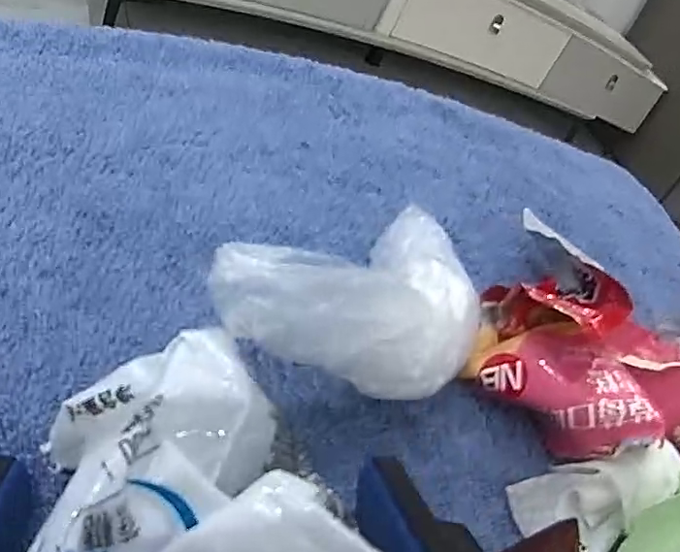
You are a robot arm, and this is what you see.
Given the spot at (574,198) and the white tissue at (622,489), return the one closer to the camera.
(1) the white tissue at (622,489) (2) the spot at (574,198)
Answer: 1
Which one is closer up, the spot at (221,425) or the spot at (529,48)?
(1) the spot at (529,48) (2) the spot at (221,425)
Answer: 2
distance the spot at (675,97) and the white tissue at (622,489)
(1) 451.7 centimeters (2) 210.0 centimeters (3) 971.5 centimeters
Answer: 2
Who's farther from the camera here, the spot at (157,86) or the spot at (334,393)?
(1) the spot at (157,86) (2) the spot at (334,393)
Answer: 1
